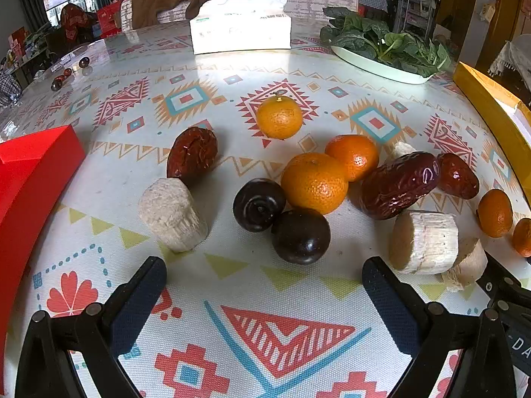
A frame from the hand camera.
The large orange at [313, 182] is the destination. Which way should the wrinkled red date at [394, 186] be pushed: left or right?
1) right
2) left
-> 2)
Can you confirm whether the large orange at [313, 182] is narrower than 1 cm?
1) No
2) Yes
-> 1)
